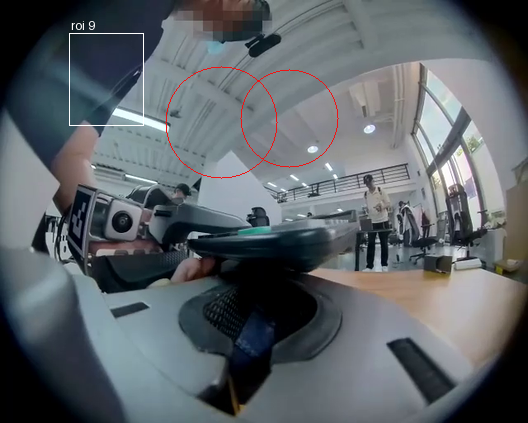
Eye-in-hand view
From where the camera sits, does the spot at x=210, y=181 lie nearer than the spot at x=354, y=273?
No.
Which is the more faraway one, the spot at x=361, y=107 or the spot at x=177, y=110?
spot at x=361, y=107
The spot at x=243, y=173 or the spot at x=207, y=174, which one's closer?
spot at x=207, y=174
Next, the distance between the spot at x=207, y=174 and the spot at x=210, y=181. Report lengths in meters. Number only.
0.19
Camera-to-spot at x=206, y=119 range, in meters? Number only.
1.80
